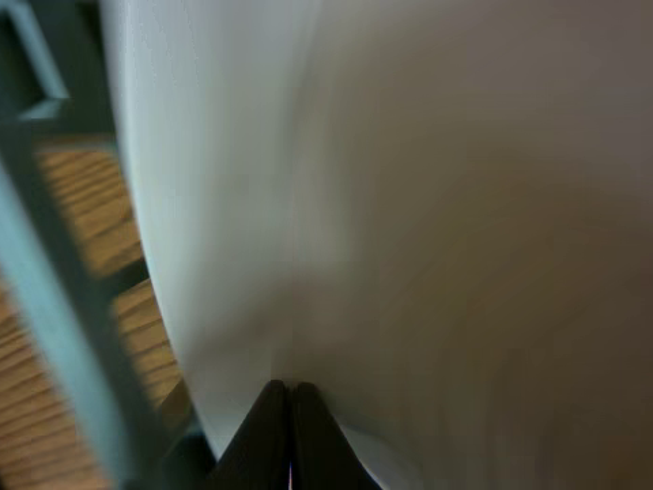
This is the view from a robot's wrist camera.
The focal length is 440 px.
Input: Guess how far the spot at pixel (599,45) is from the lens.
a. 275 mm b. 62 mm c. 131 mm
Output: c.
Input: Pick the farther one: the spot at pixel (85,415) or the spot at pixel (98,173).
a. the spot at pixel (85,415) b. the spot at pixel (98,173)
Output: b.
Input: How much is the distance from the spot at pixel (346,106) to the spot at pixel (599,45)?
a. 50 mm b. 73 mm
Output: b.
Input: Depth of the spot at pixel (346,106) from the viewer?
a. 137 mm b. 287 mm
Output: a.
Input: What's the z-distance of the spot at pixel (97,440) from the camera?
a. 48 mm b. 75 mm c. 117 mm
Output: b.
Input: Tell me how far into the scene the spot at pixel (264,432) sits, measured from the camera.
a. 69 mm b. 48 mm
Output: a.
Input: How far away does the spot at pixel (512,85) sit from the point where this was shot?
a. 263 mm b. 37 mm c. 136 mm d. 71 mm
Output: c.
